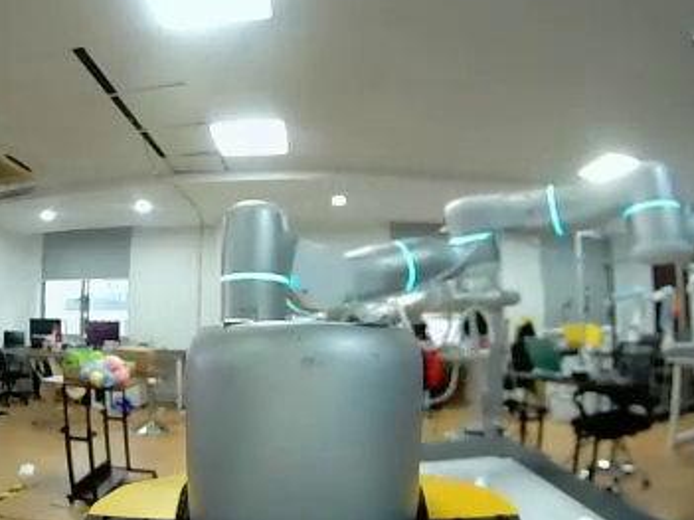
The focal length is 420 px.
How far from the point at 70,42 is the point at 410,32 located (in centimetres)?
194.8

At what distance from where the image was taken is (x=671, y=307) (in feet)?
13.46

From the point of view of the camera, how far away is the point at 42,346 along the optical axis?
15.325ft

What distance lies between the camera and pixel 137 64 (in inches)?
85.36

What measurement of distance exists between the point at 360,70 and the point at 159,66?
4.211 feet

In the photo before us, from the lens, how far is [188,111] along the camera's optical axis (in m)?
2.88

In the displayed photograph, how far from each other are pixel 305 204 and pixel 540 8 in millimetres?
3593

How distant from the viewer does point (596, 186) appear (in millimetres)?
691

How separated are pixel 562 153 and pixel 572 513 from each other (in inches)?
155.80

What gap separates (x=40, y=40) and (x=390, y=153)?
3.06 meters

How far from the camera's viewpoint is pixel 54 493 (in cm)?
178.1

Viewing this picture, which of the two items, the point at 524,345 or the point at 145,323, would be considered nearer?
the point at 524,345

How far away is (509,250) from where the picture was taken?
546.6 cm

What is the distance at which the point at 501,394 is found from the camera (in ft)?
7.62

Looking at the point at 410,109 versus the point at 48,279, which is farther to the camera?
the point at 48,279

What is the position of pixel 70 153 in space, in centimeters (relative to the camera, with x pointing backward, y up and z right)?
(-316.5, 105.5, -250.6)

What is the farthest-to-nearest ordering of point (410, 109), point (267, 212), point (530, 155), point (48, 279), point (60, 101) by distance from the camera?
point (48, 279), point (530, 155), point (410, 109), point (60, 101), point (267, 212)

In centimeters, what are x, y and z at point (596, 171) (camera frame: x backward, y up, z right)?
(-386.5, 100.3, 267.8)

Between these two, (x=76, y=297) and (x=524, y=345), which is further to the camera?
(x=76, y=297)

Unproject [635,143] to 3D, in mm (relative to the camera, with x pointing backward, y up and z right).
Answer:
(-3221, 1178, 2781)

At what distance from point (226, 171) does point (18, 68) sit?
240.6 centimetres

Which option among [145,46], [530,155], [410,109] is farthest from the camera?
[530,155]

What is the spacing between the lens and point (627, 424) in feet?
6.49
